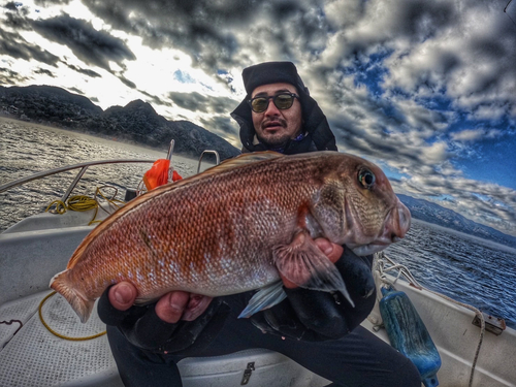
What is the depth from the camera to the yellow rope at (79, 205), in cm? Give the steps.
Edge pixels: (45, 211), (117, 188)
Actual size parallel to the image plane ≈ 29.7 cm
Size in the image = √((117 - 45)² + (211 - 188)²) = 76 px
Focal length ≈ 220 px
Distance = focal length · actual size / size in the image = 220 · 29.7 / 76 = 86.0 cm
